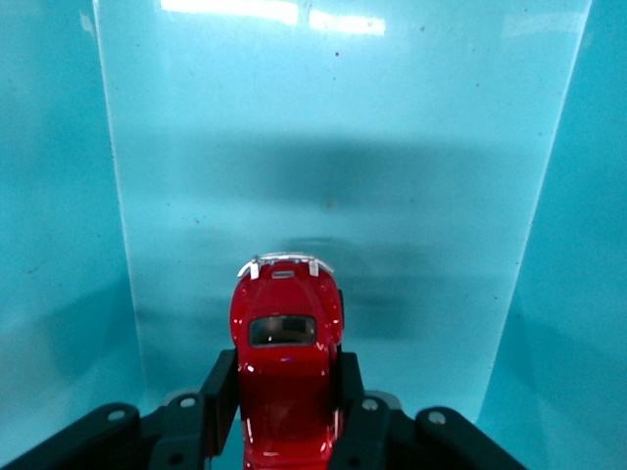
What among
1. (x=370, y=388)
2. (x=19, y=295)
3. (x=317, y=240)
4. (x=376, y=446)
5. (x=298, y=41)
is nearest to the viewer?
(x=376, y=446)

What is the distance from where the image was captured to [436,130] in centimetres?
18.5

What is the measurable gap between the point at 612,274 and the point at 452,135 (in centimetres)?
9.0

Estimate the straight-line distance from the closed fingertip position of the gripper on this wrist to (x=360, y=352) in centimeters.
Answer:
7.7

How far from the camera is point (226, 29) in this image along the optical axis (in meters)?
0.17

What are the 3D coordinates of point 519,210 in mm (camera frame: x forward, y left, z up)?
(199, -108, 14)

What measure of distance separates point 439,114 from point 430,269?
0.08 meters

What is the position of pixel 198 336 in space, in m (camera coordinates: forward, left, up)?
(0.227, 0.070, -0.060)

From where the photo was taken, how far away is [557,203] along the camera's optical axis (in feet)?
0.59

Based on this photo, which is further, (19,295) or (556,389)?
(556,389)

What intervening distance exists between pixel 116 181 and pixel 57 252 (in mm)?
49

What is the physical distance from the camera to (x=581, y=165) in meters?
0.17

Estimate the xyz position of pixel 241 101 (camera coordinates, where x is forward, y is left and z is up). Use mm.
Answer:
(180, 36, 65)

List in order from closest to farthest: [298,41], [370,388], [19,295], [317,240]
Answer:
[19,295] < [298,41] < [317,240] < [370,388]

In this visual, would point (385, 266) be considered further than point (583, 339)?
Yes

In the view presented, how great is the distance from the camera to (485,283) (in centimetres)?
21.4

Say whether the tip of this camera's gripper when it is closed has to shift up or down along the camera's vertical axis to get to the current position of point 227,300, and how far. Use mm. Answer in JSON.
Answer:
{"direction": "up", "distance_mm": 23}

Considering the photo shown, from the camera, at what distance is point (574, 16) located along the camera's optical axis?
6.61 inches

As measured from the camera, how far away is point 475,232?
0.20 meters

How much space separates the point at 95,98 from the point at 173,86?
36 mm

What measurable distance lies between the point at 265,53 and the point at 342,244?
0.333 feet

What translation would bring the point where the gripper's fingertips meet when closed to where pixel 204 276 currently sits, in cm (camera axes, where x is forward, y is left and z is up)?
(4.9, 5.2, 3.7)

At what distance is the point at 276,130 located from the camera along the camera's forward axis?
18.5 cm

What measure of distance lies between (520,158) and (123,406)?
0.656ft

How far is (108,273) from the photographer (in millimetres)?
196

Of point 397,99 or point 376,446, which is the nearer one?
point 376,446

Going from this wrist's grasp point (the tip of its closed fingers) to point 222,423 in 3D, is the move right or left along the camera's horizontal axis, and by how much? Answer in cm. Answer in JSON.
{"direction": "left", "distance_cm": 2.1}
